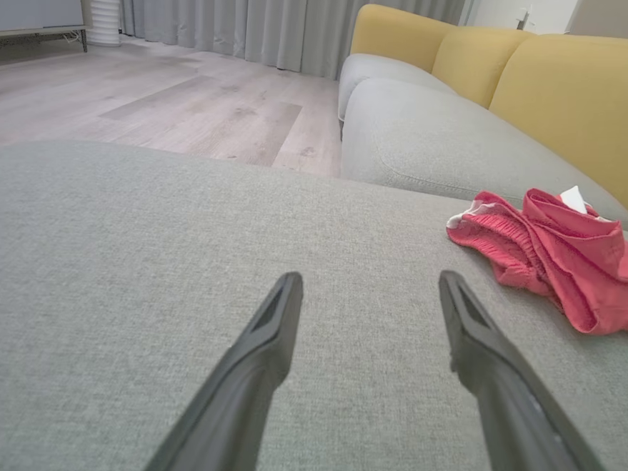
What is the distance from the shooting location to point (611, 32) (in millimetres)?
1208

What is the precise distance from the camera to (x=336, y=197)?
35.3cm

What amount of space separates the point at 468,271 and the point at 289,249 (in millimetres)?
137

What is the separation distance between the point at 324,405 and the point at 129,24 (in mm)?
4174

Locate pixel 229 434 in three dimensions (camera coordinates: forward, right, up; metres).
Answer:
(0.063, -0.015, -0.035)

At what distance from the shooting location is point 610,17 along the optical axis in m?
1.230

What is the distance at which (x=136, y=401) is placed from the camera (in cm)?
15.5

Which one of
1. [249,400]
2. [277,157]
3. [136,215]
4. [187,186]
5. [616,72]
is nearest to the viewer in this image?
[249,400]

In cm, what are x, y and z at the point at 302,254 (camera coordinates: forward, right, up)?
(25.2, -0.7, -1.4)

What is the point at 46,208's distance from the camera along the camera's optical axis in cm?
27.5

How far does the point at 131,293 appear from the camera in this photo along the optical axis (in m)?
0.206

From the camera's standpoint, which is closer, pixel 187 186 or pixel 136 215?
pixel 136 215

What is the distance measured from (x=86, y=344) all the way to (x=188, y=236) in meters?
0.097

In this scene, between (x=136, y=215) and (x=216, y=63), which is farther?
(x=216, y=63)

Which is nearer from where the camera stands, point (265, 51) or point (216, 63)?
point (216, 63)

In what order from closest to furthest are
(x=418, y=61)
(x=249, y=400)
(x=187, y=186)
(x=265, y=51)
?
(x=249, y=400)
(x=187, y=186)
(x=418, y=61)
(x=265, y=51)

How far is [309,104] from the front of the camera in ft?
7.898

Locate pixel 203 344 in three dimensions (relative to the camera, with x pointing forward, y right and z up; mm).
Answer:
(181, -55, -55)

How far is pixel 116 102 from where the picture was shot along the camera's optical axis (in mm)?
1744

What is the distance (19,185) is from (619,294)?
1.488 feet

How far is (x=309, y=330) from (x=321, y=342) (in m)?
0.010

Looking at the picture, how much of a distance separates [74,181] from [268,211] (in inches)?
6.33

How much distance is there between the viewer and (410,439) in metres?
0.148
